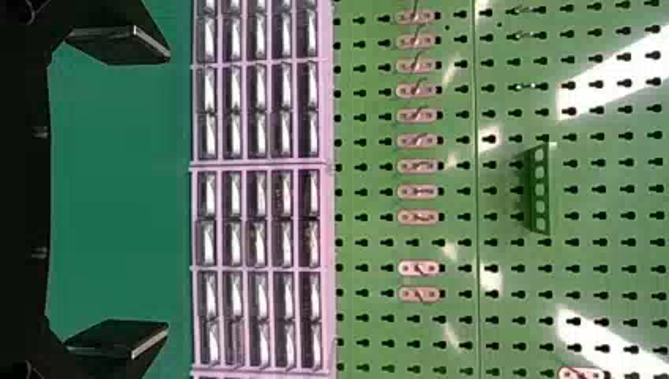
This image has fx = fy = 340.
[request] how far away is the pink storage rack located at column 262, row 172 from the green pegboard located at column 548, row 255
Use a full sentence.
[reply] The distance separating the green pegboard located at column 548, row 255 and the pink storage rack located at column 262, row 172 is roughly 55.2 centimetres.
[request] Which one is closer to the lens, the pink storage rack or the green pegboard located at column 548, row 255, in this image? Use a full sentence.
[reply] For the pink storage rack versus the green pegboard located at column 548, row 255, closer to the camera is the pink storage rack.
